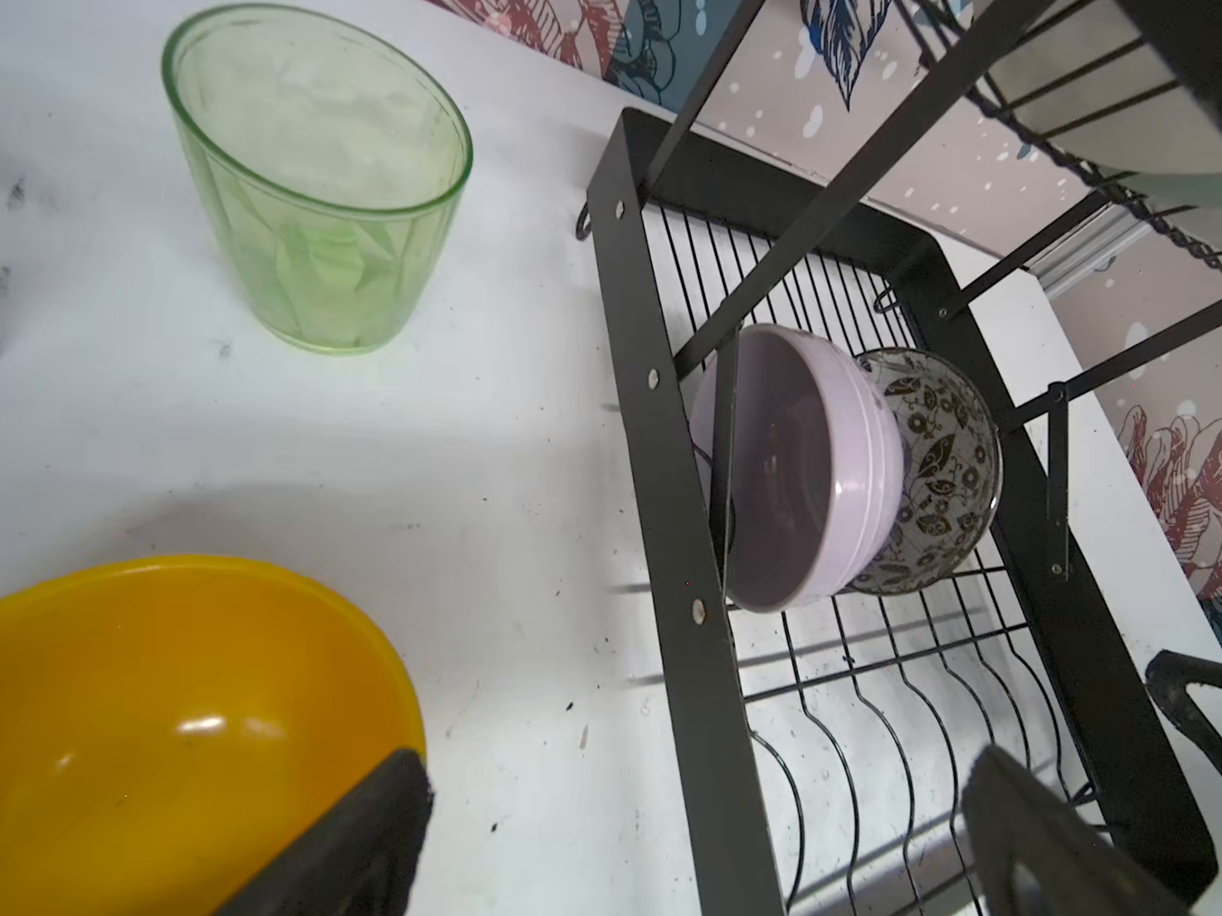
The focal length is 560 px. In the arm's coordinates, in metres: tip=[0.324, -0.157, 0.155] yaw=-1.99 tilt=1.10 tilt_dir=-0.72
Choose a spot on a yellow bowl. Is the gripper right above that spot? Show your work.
Yellow bowl: pixel (142, 723)
Going straight down, the gripper lands at: (484, 800)
Gap right in the picture ≈ -0.099 m
Gap up in the picture ≈ 0.016 m
Picture right, in the arm's axes = (cos(yaw), sin(yaw)) = (cos(-1.99), sin(-1.99)) = (-0.407, -0.913)
Picture up, in the arm's axes = (-sin(yaw), cos(yaw)) = (0.913, -0.407)
Move = gap right × picture right + gap up × picture up = -0.099 × (-0.407, -0.913) + 0.016 × (0.913, -0.407) = (0.055, 0.084) m
New position = tip + move = (0.324, -0.157) + (0.055, 0.084) = (0.379, -0.073) m
Length of the move = √(0.055² + 0.084²) = 0.100 m
Lined up (within 0.02 m)? 0.100 ≥ 0.02, so no
